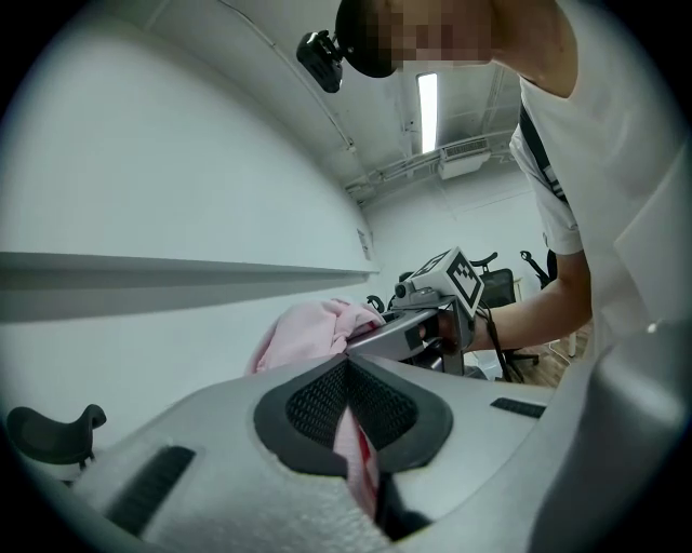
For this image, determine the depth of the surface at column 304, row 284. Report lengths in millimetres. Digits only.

1253

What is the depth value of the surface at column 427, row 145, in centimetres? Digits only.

165.0

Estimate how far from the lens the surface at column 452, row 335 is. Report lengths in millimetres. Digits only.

155

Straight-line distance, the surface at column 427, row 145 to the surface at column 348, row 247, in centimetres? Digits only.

171.3

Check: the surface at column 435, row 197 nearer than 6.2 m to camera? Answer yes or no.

Yes

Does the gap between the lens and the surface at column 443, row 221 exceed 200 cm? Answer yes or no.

Yes

